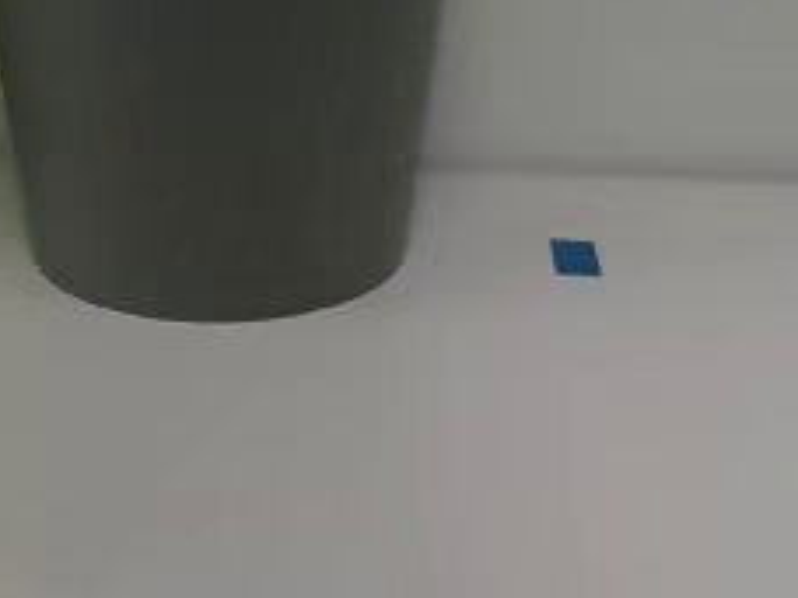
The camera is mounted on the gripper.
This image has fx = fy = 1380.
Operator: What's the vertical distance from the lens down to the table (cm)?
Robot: 22.4 cm
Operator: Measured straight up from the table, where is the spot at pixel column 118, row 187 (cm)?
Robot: 5.2 cm
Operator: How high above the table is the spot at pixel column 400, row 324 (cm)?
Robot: 0.0 cm
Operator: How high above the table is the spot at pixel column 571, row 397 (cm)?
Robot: 0.0 cm
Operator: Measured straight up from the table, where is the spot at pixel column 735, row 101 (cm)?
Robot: 3.8 cm
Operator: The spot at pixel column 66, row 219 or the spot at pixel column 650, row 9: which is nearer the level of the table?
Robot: the spot at pixel column 66, row 219
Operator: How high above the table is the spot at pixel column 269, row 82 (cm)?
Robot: 9.3 cm
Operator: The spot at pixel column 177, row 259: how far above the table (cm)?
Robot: 2.6 cm
